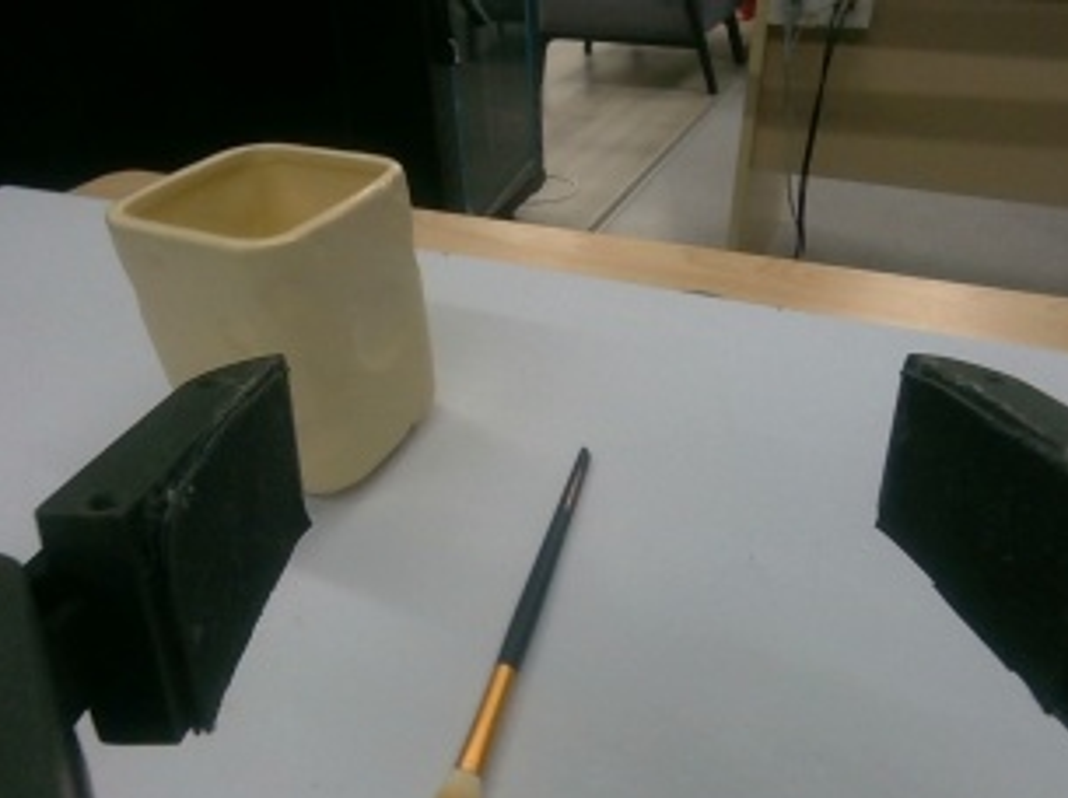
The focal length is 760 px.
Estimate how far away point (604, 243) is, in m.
0.525
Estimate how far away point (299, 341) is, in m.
0.251
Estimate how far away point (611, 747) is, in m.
0.214
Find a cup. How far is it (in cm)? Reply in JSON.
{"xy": [309, 271], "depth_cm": 24.2}
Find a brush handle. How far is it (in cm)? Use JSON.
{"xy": [530, 603], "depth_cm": 25.1}
